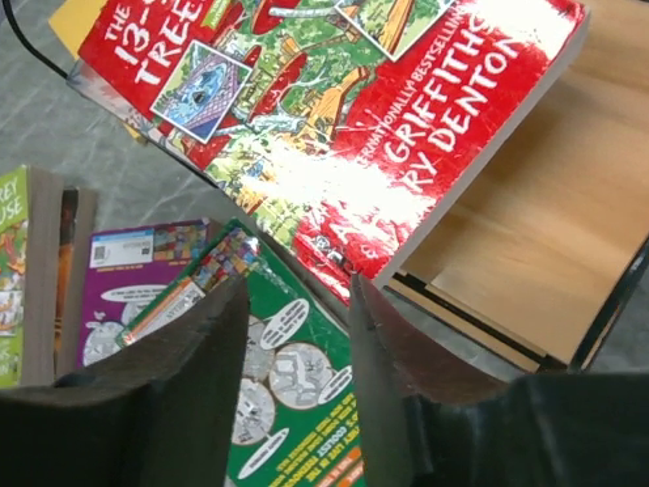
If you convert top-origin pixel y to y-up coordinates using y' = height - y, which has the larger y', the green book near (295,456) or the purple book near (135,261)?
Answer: the purple book
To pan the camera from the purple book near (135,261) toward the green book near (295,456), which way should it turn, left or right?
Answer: right
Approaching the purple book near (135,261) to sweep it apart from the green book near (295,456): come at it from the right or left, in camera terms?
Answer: right
